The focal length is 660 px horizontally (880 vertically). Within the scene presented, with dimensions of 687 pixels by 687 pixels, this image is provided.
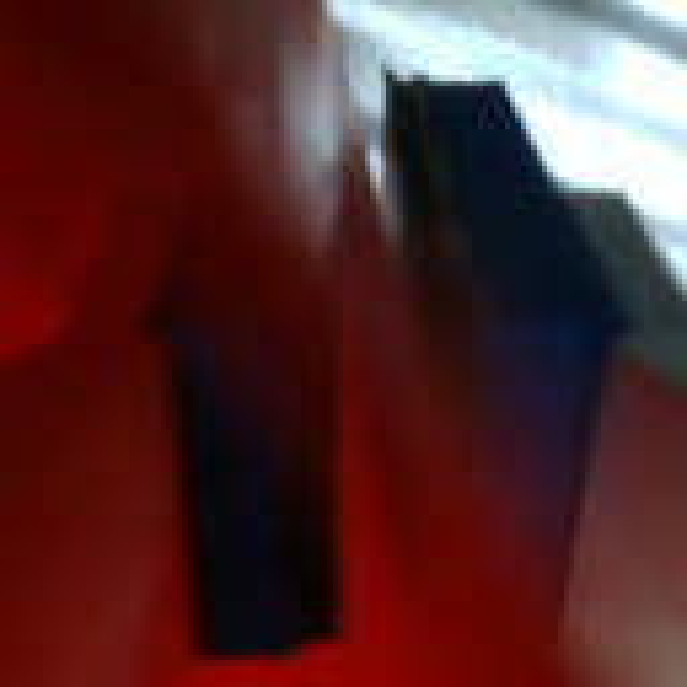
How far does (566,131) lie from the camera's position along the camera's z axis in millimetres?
212

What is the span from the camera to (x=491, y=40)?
0.20 m

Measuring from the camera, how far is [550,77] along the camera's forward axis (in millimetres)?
206

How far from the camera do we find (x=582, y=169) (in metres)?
0.22

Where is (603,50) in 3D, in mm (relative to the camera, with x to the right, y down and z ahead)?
(80, -67, 207)

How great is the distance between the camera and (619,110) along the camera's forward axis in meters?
0.21

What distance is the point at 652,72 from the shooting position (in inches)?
8.35

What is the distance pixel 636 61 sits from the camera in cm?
21.0

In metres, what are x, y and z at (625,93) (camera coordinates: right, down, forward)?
(0.089, -0.059, 0.212)

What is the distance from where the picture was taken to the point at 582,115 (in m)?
0.21

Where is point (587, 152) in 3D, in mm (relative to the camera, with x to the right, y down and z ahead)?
(78, -46, 215)

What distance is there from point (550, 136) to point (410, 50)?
0.166ft

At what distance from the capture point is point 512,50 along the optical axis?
0.663ft
